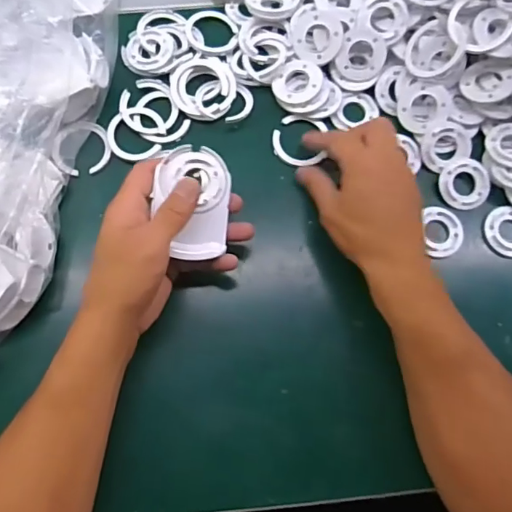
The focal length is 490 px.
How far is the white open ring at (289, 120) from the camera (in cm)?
43.8
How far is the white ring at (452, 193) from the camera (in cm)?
42.7
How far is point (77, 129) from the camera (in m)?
0.423
